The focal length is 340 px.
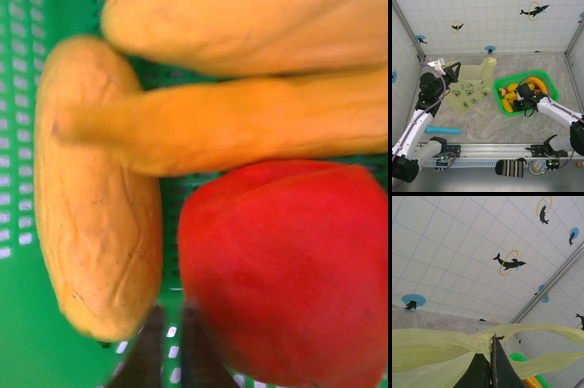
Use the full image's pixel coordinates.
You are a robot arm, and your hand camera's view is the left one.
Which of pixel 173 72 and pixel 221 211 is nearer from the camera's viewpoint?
pixel 221 211

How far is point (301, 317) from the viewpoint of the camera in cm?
9.6

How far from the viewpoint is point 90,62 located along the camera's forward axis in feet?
0.402

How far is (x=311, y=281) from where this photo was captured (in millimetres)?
98

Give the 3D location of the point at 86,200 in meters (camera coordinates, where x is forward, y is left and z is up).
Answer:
(0.114, 0.037, -0.002)

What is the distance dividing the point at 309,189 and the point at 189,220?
38 millimetres

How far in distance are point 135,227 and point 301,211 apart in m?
0.056

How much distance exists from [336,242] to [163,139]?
60 mm

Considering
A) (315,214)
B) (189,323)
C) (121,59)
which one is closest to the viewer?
(189,323)

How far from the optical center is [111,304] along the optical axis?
0.117m

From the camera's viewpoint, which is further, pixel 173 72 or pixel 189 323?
pixel 173 72

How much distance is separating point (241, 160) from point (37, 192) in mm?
77

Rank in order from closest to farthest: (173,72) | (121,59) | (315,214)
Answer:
(315,214), (121,59), (173,72)

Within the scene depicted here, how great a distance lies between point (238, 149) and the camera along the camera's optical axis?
0.113 metres

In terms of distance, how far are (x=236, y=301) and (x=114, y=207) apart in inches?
2.04

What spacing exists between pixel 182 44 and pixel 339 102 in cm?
5.4

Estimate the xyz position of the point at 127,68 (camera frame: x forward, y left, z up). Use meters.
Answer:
(0.130, 0.026, 0.049)

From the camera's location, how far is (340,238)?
0.331ft

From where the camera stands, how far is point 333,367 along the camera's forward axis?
0.313ft

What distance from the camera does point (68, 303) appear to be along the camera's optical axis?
0.384 ft

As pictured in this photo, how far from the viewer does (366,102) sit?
0.370 feet

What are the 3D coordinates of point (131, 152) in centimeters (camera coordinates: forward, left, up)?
(10.9, 2.0, 1.3)

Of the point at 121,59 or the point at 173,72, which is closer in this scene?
the point at 121,59
